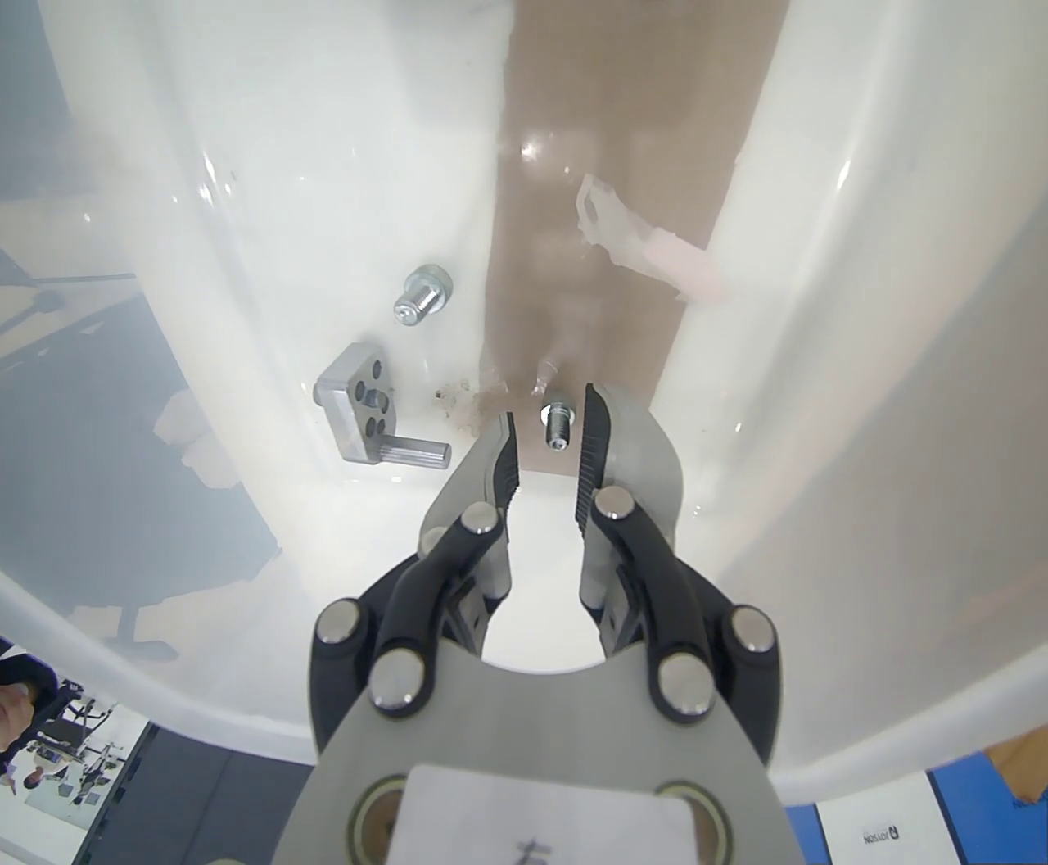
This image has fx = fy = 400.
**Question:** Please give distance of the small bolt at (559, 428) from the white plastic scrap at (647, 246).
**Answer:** 6 cm

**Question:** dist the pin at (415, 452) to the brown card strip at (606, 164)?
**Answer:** 11 cm

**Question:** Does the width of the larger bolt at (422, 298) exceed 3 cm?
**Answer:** Nope

